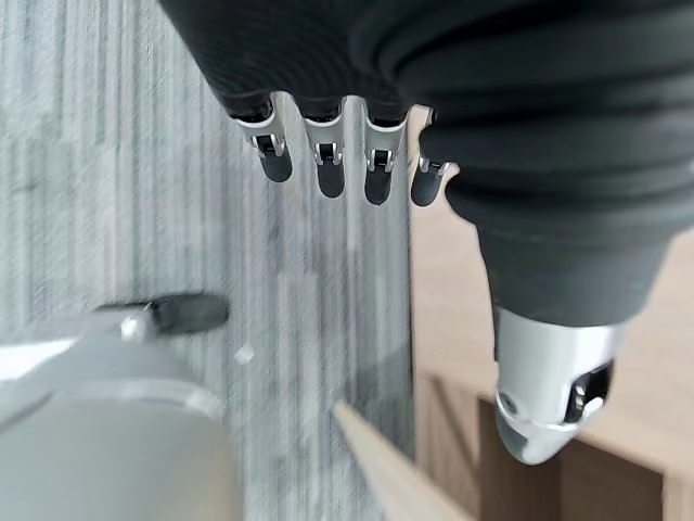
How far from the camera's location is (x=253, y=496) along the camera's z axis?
0.573 meters

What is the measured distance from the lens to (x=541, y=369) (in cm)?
6.8

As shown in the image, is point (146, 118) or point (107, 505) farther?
point (146, 118)

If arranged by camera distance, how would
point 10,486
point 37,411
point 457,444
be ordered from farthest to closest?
point 457,444 → point 37,411 → point 10,486

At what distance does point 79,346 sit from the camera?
0.224 metres

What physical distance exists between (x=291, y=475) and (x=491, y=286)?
650 mm

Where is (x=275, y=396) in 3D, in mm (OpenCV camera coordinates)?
(-138, 205, 592)

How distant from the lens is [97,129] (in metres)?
0.494

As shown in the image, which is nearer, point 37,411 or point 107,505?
point 107,505

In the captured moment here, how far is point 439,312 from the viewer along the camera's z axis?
63.4 cm

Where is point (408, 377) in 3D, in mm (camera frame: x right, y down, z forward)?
(110, 203, 702)

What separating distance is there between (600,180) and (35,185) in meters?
0.643

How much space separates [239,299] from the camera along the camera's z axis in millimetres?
569

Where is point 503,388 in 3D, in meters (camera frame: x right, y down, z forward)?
(0.035, 0.025, 0.080)

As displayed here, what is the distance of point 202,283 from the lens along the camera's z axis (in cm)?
54.6

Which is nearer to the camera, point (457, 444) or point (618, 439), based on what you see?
point (618, 439)

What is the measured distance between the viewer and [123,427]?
148 millimetres

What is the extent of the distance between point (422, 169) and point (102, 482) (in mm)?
176

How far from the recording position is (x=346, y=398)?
648 millimetres

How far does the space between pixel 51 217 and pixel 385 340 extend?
568 millimetres

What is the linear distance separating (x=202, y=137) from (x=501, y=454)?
0.799 m

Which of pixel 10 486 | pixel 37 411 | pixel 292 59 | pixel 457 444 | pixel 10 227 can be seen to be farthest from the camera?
pixel 457 444

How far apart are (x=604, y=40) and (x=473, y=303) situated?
545mm
